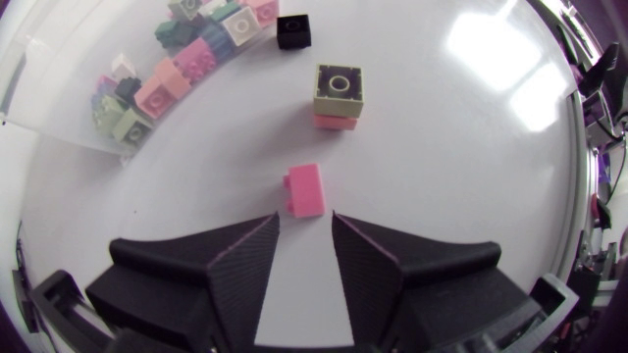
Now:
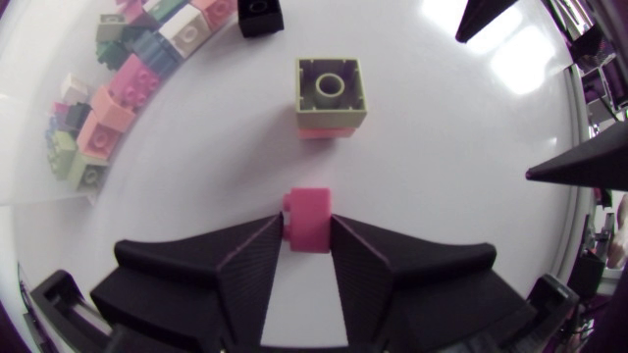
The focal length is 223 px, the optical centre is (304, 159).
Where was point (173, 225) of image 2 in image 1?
[196, 185]
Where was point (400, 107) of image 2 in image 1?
[398, 113]
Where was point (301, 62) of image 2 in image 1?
[321, 66]
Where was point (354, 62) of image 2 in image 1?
[358, 69]
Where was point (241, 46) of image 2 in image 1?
[276, 55]
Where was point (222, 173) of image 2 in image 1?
[248, 147]
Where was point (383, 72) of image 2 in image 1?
[386, 85]
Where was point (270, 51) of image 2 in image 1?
[298, 61]
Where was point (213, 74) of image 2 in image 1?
[251, 73]
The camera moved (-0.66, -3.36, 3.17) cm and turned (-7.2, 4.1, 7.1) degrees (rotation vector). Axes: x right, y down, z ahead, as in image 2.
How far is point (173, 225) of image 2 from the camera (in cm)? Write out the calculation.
Same point in image 1: (196, 185)
Lens distortion: too large to triangulate
Depth by eye ≈ 13.3 cm
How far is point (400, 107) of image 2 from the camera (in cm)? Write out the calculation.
Same point in image 1: (398, 113)
Lens distortion: too large to triangulate
Depth by eye ≈ 14.2 cm
